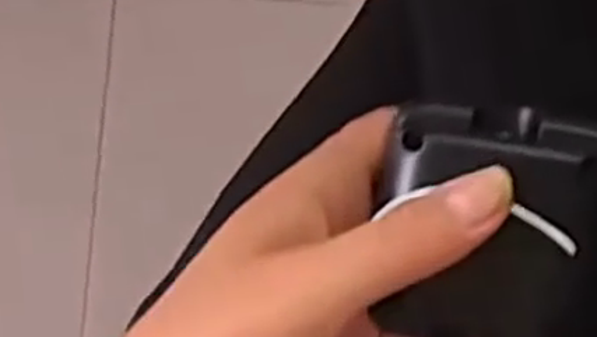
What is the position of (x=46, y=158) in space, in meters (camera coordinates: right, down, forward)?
(-0.317, -0.012, 1.165)

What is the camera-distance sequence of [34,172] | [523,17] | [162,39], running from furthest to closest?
[34,172] > [162,39] > [523,17]

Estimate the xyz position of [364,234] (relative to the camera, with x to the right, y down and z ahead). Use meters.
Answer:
(0.017, 0.018, 0.250)

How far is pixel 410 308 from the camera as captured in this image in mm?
277

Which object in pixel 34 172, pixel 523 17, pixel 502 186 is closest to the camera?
pixel 502 186

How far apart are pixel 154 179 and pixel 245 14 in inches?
8.00

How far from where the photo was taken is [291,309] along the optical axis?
0.809 feet

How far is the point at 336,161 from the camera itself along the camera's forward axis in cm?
28.1

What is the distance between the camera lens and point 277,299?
246 mm

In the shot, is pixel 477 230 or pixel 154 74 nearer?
pixel 477 230

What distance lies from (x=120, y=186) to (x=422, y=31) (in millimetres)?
663

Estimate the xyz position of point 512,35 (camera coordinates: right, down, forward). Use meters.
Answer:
(0.086, -0.053, 0.378)

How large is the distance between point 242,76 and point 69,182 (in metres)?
0.313

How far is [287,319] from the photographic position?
247mm

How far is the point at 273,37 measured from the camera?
98.3 centimetres

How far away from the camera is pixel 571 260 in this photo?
0.847ft

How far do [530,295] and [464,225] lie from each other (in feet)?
0.104

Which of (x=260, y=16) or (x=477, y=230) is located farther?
(x=260, y=16)

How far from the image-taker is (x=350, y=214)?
0.278 meters

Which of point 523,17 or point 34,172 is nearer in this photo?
point 523,17

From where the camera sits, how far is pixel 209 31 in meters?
0.969

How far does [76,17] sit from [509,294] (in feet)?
3.145

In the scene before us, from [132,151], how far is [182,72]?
103 mm
